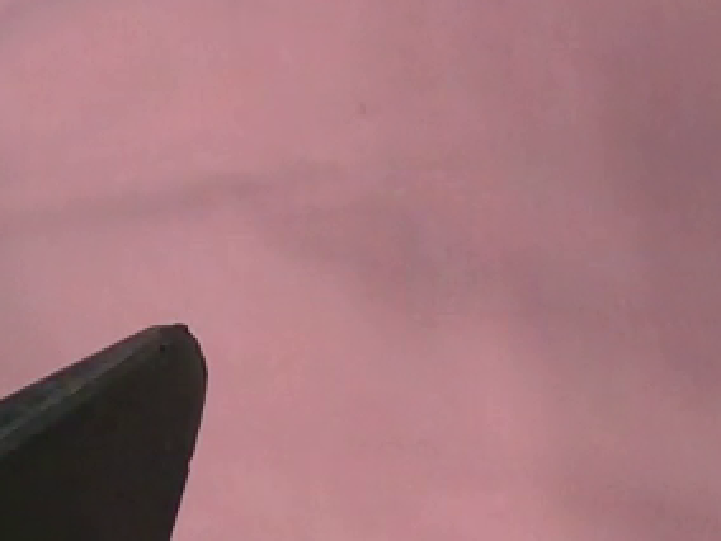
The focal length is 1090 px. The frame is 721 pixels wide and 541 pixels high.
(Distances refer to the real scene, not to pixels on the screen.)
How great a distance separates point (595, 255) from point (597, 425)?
1.40 inches

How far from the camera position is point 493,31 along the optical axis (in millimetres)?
221

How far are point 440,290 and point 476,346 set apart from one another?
0.01 meters

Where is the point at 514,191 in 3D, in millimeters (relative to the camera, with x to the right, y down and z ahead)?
(32, -16, 224)

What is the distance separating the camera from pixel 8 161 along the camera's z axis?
31.2 cm

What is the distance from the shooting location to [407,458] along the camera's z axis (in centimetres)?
25.1

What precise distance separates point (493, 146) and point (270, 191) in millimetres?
61

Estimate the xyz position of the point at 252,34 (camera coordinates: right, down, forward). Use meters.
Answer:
(-0.024, -0.055, 0.257)

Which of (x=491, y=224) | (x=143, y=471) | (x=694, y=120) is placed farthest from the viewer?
(x=491, y=224)

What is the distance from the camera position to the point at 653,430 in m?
0.21

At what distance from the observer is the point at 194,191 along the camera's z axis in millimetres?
275

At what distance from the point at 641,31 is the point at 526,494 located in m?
0.10

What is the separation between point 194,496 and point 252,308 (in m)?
0.06

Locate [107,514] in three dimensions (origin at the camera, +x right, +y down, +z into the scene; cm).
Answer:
(-2.7, 2.7, 12.8)

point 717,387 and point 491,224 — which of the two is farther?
point 491,224

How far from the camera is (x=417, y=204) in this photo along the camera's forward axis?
0.24m

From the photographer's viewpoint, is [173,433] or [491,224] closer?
[173,433]

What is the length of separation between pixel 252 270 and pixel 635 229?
0.324 feet

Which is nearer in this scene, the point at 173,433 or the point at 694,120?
the point at 173,433

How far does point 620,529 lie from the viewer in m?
0.22

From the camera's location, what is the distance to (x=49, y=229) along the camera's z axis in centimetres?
30.8

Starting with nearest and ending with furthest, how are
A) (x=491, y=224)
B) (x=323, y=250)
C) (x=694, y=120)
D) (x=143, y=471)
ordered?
(x=143, y=471) → (x=694, y=120) → (x=491, y=224) → (x=323, y=250)

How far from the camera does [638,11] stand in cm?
20.1
